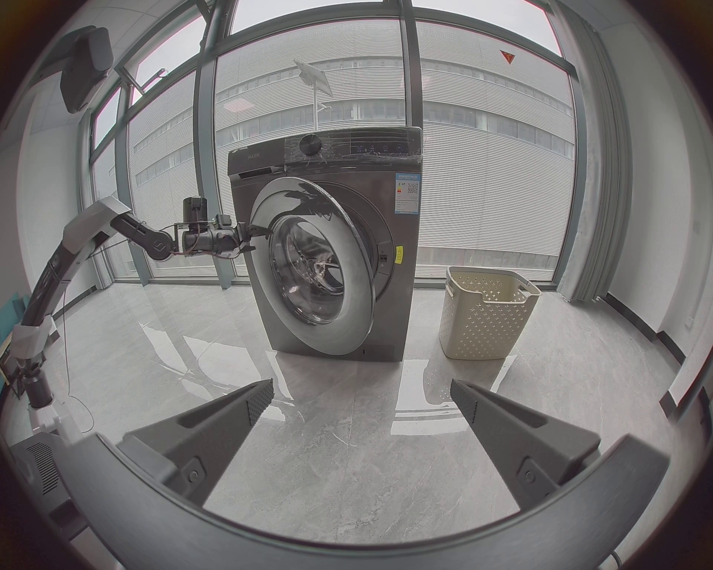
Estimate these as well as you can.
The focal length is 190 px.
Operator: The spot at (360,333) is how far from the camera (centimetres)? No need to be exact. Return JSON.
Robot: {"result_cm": 41}
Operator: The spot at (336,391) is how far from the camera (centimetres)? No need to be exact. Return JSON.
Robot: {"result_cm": 67}
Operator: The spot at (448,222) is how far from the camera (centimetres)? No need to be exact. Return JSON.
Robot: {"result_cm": 118}
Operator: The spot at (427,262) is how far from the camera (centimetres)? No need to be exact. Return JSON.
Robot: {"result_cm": 133}
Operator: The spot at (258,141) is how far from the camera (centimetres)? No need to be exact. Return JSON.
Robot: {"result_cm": 106}
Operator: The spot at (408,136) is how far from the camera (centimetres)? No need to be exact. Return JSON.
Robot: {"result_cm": 41}
